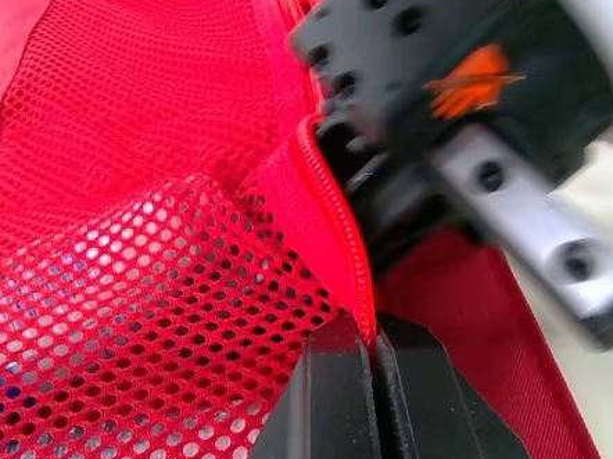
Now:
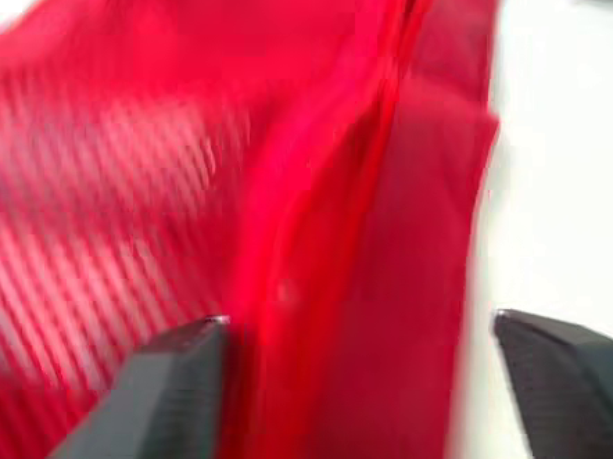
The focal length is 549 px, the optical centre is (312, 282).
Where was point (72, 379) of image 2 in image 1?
out of view
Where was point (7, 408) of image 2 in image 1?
out of view
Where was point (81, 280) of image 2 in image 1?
out of view
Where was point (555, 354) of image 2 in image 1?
on the gripper
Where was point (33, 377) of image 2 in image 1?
out of view
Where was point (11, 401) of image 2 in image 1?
out of view
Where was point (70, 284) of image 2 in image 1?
out of view
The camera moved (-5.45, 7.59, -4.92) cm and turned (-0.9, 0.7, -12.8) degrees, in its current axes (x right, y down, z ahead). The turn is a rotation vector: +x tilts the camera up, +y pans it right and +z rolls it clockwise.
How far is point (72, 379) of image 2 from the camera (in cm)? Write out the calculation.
Same point in image 1: out of view, so can't triangulate
Estimated depth ≈ 11.3 cm
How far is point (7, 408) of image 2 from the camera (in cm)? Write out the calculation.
Same point in image 1: out of view, so can't triangulate
Estimated depth ≈ 11.0 cm
